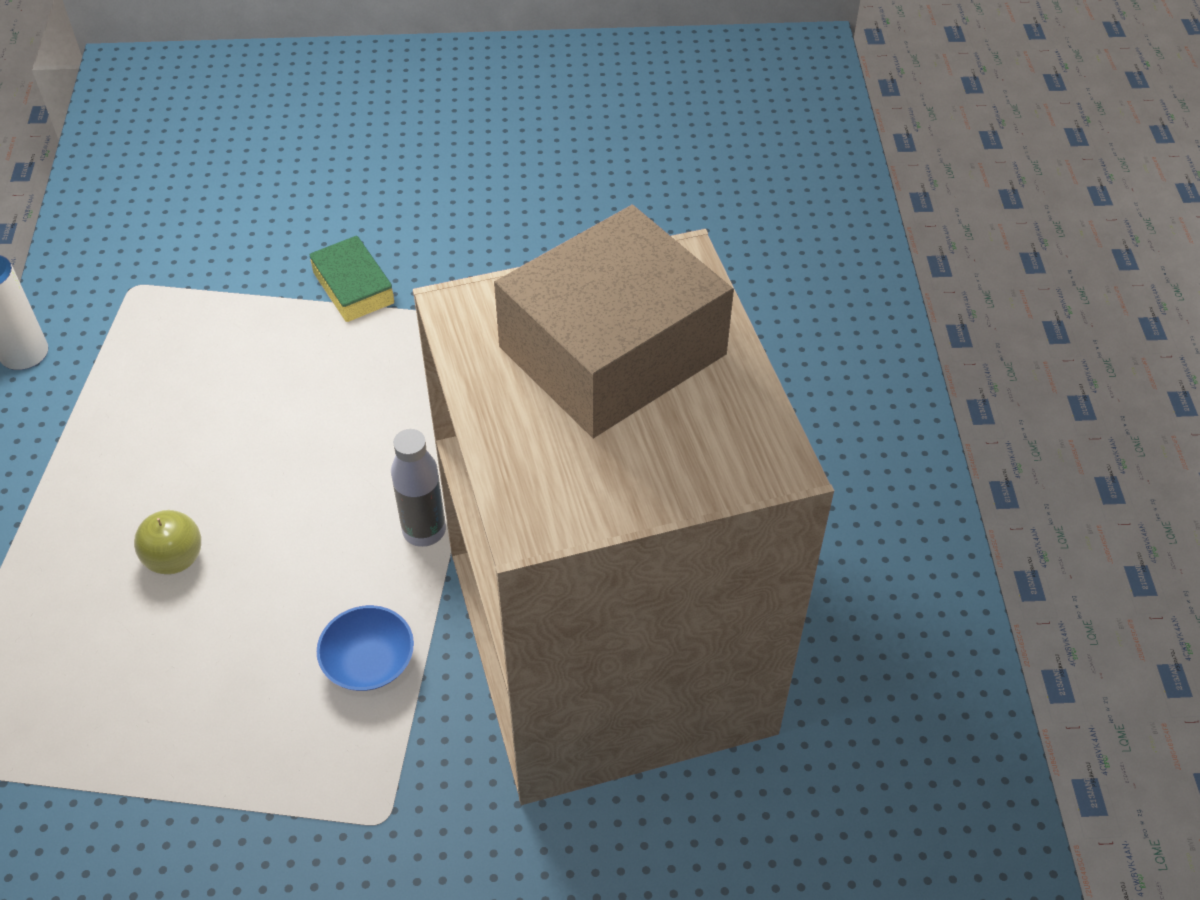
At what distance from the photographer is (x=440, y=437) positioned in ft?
4.129

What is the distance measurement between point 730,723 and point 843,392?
0.454 meters

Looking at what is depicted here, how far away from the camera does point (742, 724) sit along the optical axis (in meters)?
1.256

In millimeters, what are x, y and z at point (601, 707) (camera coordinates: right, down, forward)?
(1, 210, 1151)

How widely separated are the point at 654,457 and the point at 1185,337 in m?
1.818

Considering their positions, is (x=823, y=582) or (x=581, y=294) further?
(x=823, y=582)

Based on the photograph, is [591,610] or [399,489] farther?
[399,489]

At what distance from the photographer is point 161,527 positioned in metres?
1.363

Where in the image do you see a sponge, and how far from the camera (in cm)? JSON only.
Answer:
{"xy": [352, 278], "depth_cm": 160.7}

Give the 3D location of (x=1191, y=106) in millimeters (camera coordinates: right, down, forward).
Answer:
(1220, -708, 2910)

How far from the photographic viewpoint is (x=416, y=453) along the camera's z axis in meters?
1.315

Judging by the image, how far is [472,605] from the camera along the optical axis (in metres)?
1.373

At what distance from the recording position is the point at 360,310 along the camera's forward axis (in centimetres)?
160.3

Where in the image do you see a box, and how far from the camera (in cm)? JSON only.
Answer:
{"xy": [613, 319], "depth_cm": 99.8}

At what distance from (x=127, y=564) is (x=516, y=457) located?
22.77 inches

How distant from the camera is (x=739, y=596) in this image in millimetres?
1074

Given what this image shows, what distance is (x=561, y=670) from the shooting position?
3.555 feet

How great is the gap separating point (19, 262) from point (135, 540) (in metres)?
1.468

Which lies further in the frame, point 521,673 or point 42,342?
point 42,342
